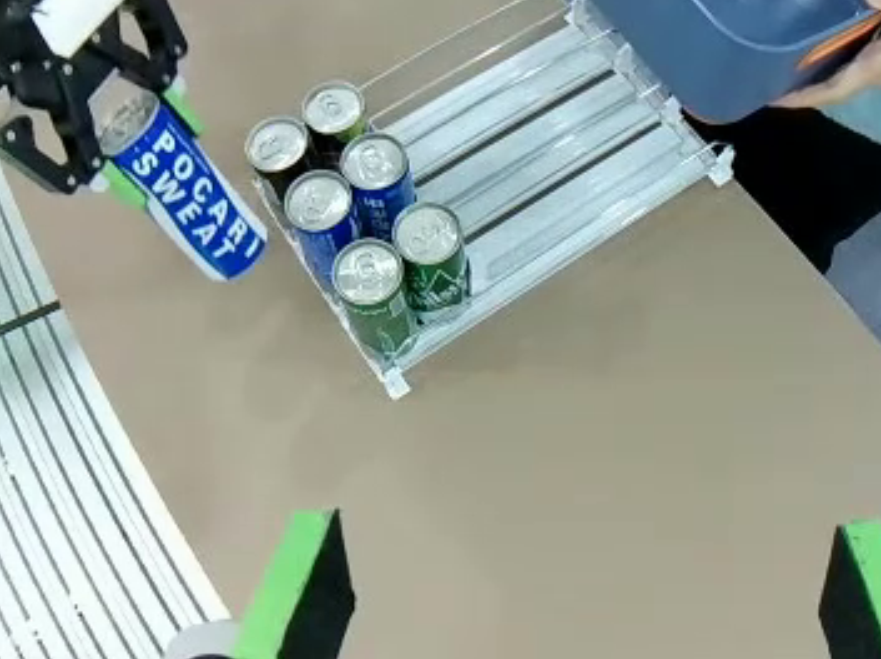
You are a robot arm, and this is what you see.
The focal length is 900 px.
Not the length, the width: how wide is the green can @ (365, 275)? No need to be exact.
About 5 cm.
